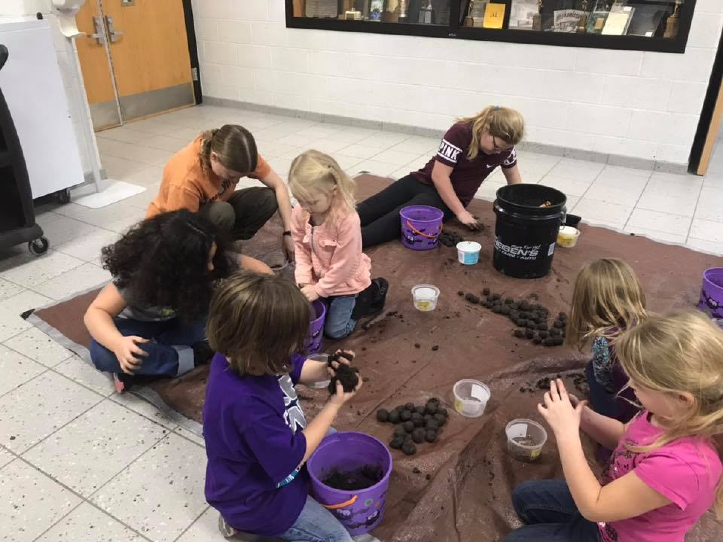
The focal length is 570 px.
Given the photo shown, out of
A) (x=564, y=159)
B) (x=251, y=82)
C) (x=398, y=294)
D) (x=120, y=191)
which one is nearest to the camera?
(x=398, y=294)

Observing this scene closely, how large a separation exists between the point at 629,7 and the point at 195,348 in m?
4.05

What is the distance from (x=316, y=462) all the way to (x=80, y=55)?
15.9 feet

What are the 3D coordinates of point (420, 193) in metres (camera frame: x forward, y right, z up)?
(3.22, 0.33, 0.44)

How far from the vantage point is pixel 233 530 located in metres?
1.52

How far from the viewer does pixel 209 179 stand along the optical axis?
2.55 m

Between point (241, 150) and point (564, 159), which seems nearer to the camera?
point (241, 150)

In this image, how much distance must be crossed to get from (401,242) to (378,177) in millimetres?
1130

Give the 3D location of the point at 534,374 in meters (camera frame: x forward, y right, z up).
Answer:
(2.16, 0.65, -0.39)

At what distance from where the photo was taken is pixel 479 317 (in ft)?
8.21

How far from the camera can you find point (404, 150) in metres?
4.84

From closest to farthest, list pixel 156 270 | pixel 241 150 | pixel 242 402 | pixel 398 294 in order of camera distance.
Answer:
pixel 242 402 < pixel 156 270 < pixel 241 150 < pixel 398 294

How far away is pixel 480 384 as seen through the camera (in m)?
2.00

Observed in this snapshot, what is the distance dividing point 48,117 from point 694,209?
4.03 metres

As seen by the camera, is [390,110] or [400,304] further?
[390,110]

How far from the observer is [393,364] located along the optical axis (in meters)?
2.20

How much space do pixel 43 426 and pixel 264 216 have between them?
1.51 metres

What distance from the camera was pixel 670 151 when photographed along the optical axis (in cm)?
430

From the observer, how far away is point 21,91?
3154 millimetres

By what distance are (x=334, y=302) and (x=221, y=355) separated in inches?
38.8

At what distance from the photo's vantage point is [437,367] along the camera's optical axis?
7.19ft

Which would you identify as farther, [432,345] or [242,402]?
[432,345]

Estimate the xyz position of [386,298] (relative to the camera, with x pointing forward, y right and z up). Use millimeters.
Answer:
(2617, 113, -127)
